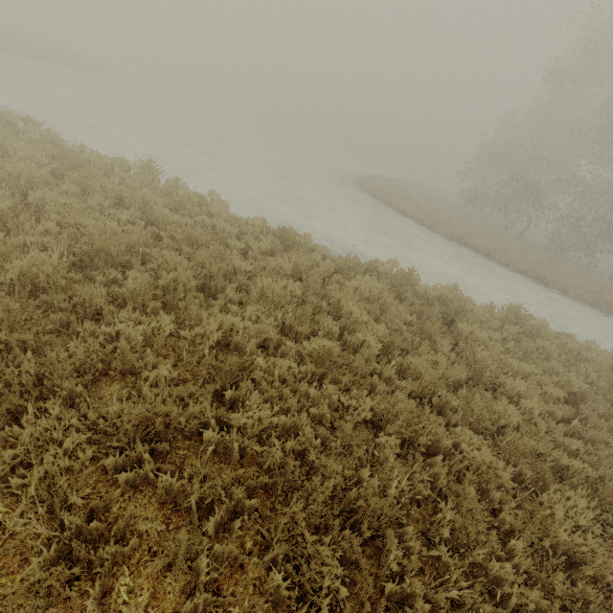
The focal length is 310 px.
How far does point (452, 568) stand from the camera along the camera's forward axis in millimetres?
3117

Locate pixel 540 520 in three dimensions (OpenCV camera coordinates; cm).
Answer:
(288, 263, 377)

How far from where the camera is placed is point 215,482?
2730mm

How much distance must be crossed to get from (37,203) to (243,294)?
4462 mm

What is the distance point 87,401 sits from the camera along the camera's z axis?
332 cm

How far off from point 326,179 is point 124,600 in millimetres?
23495

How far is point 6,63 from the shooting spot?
18531mm

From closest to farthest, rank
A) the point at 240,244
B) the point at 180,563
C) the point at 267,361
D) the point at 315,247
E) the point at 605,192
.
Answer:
the point at 180,563 < the point at 267,361 < the point at 240,244 < the point at 315,247 < the point at 605,192

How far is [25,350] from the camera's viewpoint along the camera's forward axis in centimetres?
372

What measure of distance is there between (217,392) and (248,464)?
1.03 m

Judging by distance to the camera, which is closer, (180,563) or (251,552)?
(180,563)

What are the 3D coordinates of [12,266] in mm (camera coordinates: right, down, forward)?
(-3951, -535, 4125)

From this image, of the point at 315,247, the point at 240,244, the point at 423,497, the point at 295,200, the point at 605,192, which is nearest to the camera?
the point at 423,497

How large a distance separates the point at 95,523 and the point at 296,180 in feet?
63.3

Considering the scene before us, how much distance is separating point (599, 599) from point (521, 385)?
134 inches

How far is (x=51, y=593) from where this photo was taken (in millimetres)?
2170

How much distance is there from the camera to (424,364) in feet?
17.2

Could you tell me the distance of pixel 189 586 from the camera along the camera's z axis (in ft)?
8.25

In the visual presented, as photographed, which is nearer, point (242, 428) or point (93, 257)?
point (242, 428)

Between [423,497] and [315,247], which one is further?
[315,247]

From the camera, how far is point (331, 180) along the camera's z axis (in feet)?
75.5

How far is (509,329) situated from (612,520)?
5208 millimetres
